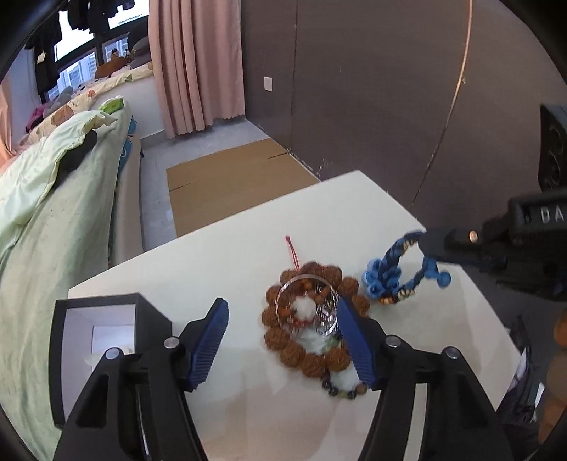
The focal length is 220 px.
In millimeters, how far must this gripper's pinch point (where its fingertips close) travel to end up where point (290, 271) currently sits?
51

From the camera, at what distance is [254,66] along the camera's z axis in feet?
3.485

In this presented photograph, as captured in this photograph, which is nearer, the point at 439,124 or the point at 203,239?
the point at 203,239

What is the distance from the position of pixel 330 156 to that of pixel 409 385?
96.0 centimetres

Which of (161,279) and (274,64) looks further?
(274,64)

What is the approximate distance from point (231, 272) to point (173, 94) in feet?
4.786

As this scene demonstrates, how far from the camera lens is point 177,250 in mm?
217

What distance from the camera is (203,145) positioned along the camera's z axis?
4.201 feet

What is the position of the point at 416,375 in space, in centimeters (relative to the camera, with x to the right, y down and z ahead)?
(4.3, 4.3, 5.1)

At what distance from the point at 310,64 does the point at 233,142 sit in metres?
0.749

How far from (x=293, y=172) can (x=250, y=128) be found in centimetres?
67.2

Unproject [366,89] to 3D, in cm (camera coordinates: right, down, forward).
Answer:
(27.6, -50.8, 55.3)

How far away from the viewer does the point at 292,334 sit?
0.165 metres

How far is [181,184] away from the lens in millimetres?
1018

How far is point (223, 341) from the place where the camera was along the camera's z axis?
0.163m

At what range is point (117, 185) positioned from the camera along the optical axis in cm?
59.0

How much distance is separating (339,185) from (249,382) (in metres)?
0.255

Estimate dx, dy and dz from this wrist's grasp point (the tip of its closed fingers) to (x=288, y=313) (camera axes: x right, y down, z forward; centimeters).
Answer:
(0.4, 2.0, 3.4)

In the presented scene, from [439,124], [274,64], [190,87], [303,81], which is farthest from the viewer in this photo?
[190,87]

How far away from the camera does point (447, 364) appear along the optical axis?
52mm

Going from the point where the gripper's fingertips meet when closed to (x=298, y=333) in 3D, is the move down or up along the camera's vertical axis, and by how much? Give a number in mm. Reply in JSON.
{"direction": "down", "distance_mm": 40}

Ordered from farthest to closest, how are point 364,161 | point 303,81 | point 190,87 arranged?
point 190,87, point 303,81, point 364,161

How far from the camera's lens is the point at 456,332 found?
0.515ft

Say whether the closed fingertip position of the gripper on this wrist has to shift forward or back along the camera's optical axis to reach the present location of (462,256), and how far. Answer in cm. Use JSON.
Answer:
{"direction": "back", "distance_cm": 3.5}

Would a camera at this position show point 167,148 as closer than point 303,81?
No

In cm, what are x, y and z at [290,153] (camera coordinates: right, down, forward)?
(4.4, -51.9, 118.3)

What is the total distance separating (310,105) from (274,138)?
0.473m
